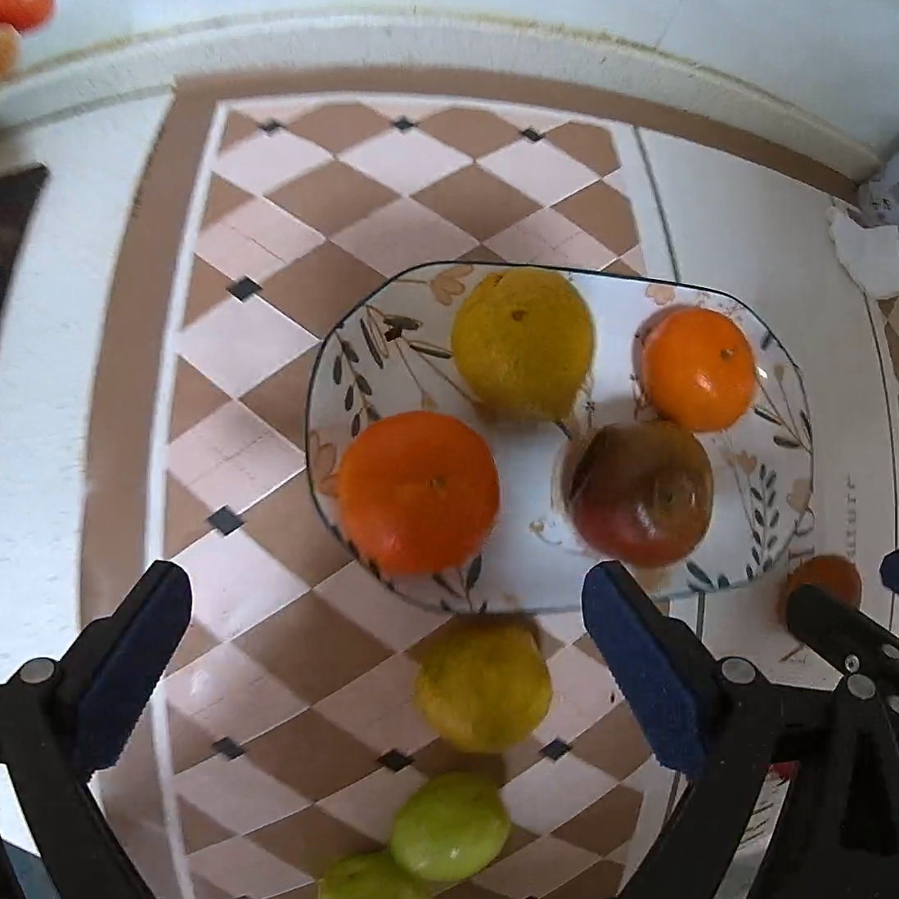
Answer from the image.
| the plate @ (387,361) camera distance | 23 centimeters |
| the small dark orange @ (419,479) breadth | 6 centimeters |
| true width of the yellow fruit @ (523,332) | 6 centimeters |
